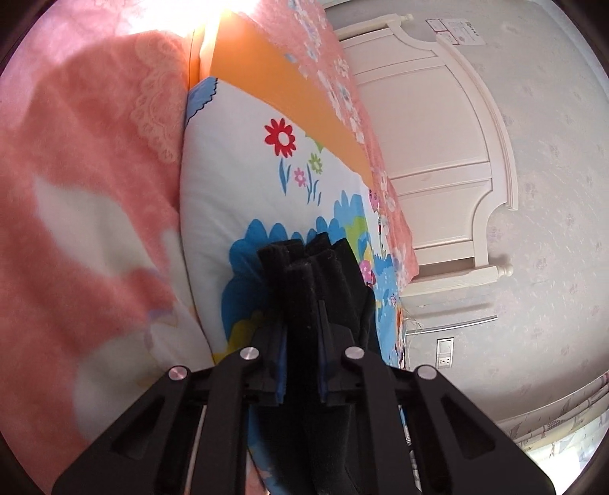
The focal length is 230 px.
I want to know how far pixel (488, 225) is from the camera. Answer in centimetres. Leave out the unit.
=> 80.4
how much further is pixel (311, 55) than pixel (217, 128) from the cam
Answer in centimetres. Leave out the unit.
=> 22.6
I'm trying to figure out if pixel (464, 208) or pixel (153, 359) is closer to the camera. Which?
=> pixel (153, 359)
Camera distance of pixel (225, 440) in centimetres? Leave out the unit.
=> 3.7
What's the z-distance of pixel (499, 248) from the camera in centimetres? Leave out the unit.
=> 78.4
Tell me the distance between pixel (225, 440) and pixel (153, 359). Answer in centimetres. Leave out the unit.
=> 5.0
